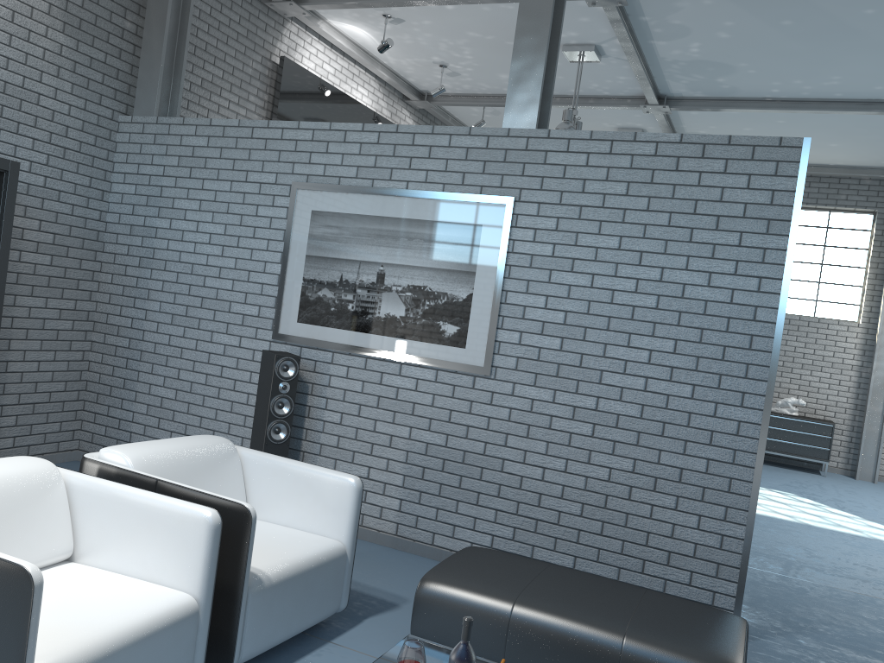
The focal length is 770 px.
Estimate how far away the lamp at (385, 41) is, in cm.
696.2
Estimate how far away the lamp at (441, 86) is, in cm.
814.6
